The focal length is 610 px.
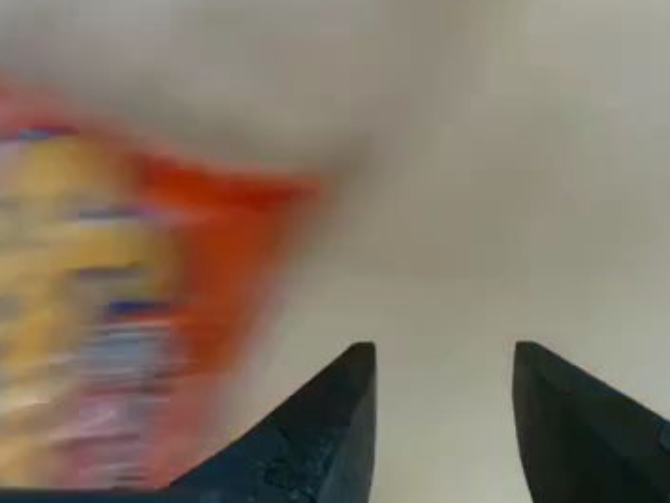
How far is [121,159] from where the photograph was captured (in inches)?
4.83

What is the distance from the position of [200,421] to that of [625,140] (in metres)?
0.113

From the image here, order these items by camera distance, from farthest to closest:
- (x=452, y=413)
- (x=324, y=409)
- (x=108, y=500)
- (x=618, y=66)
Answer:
1. (x=452, y=413)
2. (x=618, y=66)
3. (x=324, y=409)
4. (x=108, y=500)

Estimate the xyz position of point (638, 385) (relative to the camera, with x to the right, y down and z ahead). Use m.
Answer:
(0.069, 0.030, 0.131)

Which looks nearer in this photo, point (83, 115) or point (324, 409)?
point (324, 409)

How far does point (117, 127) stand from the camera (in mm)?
130

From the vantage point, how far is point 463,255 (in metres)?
0.128

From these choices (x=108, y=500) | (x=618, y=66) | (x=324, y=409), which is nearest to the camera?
(x=108, y=500)

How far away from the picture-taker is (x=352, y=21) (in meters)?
0.116

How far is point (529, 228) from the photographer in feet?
0.406

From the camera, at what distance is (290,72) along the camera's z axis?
0.397 feet

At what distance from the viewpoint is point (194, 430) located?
0.483ft

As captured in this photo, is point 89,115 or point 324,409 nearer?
point 324,409

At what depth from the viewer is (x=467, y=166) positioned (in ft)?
0.399

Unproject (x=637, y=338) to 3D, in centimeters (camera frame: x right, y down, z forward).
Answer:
(6.6, 1.9, 12.8)

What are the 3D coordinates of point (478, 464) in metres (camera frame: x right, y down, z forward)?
(0.035, 0.051, 0.144)

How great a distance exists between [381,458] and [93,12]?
0.116 metres

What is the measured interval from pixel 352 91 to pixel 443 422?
0.256 ft

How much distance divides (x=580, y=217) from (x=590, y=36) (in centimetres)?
3.5

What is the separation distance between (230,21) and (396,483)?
0.365 ft

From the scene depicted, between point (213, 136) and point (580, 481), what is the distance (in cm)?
9.4

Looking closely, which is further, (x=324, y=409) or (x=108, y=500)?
(x=324, y=409)

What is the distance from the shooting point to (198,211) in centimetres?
12.7
